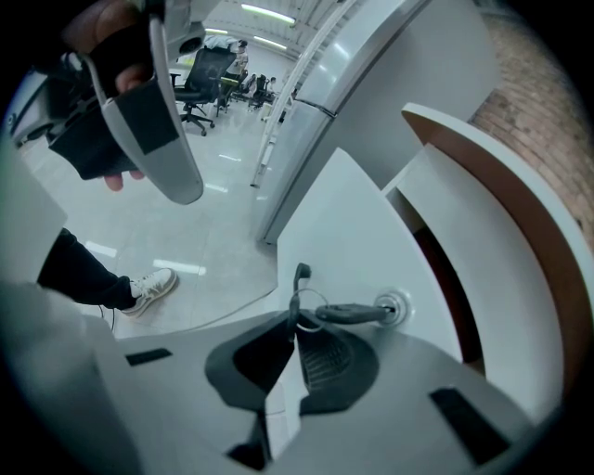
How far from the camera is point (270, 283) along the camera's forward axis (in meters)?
0.683

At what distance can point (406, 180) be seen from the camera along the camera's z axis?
15.3cm

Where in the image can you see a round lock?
[401,305]

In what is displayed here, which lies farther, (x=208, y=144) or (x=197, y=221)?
(x=208, y=144)

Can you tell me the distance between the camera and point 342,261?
0.114 metres

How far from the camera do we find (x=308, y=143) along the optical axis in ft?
1.224

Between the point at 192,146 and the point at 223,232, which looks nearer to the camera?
the point at 223,232

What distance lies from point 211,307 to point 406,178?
70.9 centimetres

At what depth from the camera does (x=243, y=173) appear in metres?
1.125

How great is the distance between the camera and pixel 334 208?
0.440 feet

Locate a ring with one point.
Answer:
[309,305]

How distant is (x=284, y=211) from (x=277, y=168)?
182 mm

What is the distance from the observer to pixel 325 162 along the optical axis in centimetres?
43.7

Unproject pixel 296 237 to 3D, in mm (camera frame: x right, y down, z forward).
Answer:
(0, -2, 168)

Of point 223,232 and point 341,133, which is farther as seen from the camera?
point 223,232

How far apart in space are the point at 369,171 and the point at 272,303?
0.643 metres

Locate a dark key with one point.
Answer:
[351, 314]

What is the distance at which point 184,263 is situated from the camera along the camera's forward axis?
0.534 m

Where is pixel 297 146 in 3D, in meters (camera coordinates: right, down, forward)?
(0.003, -0.284, 0.376)

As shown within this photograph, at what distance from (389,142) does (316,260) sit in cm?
53.8
